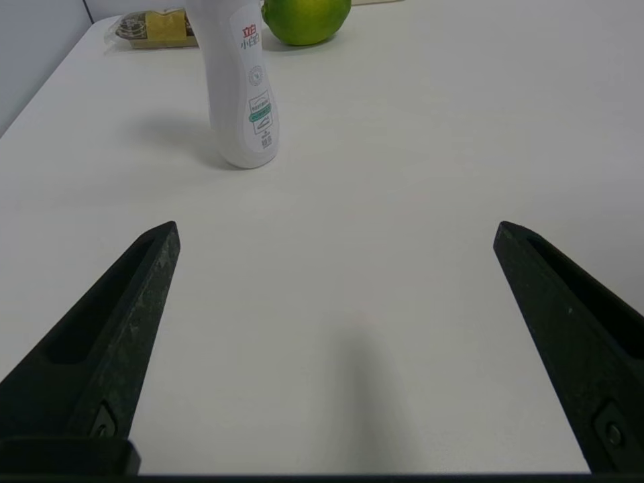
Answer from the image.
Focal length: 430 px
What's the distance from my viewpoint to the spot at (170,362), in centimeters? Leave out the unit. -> 19.6
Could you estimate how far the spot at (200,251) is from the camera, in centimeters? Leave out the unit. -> 24.6
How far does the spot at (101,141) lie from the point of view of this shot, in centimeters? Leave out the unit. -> 33.7
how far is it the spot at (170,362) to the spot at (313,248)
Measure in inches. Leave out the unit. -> 3.8
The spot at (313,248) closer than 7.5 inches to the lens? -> nope
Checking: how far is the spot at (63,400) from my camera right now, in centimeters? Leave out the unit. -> 6.8
